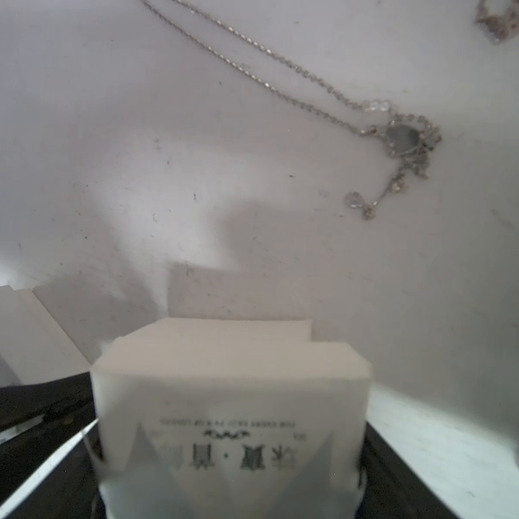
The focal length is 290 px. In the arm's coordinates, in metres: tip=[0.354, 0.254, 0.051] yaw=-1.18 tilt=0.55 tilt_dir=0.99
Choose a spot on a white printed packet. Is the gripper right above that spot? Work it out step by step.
White printed packet: at (229, 386)
Where the gripper would land: (233, 422)
Error right in the image ≈ 0.007 m
Error up in the image ≈ 0.021 m
Image right, in the arm's axes = (cos(yaw), sin(yaw)) = (cos(-1.18), sin(-1.18)) = (0.381, -0.925)
Image up, in the arm's axes = (-sin(yaw), cos(yaw)) = (0.925, 0.381)
Move = error right * image right + error up * image up = 0.007 * (0.381, -0.925) + 0.021 * (0.925, 0.381) = (0.022, 0.002) m
Goal = tip + move = (0.354, 0.254) + (0.022, 0.002) = (0.376, 0.256) m
Distance to move = sqrt(0.022^2 + 0.002^2) = 0.022 m
Lined up (within 0.02 m)? 0.022 >= 0.02, so no
